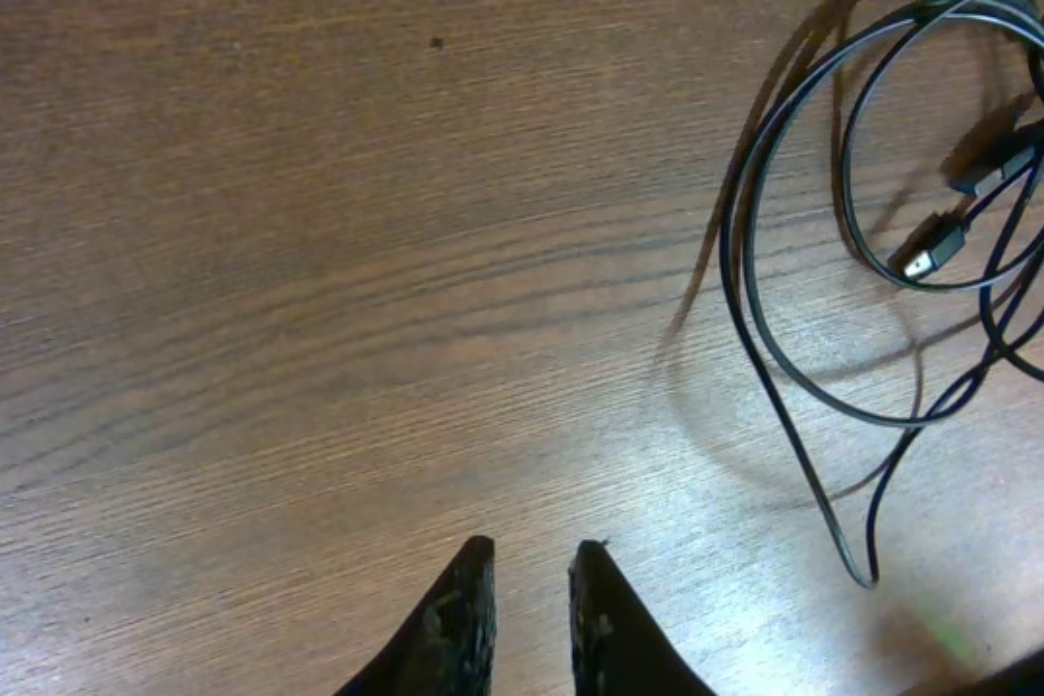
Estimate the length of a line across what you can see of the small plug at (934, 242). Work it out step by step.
Physical size ≈ 3.5 cm
Opposite edges: (901, 276), (960, 217)
Apparent size = √((960 - 901)² + (276 - 217)²) = 83 px
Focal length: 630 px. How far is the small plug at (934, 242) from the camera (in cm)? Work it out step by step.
Depth = focal length · physical size / apparent size = 630 · 3.5 / 83 = 26.6 cm
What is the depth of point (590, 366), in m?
0.23
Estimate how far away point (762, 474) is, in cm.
27.4
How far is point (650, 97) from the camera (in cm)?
20.6
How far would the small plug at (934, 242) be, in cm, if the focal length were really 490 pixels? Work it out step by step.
Depth = focal length · physical size / apparent size = 490 · 3.5 / 83 = 20.7 cm
